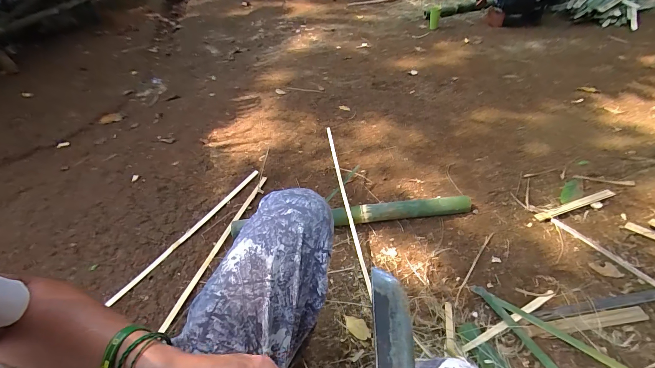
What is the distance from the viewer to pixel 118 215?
41.83 inches

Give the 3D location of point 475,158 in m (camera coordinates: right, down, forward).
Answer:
(0.577, -0.101, 1.109)

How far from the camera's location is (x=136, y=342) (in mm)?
267

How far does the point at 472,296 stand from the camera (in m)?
0.738

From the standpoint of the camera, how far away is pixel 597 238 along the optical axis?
78.3cm

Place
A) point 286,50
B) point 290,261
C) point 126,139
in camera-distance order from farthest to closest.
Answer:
1. point 286,50
2. point 126,139
3. point 290,261

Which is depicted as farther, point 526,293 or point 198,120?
point 198,120

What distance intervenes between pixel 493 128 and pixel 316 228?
3.842 ft

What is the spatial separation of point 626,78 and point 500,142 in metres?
1.059

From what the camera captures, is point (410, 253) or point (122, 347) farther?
point (410, 253)

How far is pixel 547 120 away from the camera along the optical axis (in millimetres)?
1244

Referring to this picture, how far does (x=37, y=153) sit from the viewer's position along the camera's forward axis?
59.95 inches

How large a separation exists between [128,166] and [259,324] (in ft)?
4.291

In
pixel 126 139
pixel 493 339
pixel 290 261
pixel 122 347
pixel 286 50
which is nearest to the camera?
pixel 122 347

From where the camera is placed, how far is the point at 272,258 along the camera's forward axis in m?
0.380

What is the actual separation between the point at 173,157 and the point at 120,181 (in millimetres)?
237

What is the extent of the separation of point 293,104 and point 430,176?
892 mm

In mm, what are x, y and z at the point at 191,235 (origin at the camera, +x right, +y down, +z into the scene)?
(-456, 172, 956)

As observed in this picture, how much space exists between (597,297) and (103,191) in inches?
66.05

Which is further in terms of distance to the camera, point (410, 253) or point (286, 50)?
point (286, 50)

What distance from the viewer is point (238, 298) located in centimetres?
37.2

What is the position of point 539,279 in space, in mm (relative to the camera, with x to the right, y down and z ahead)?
(545, 246, 733)

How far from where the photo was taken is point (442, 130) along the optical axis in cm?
129.3
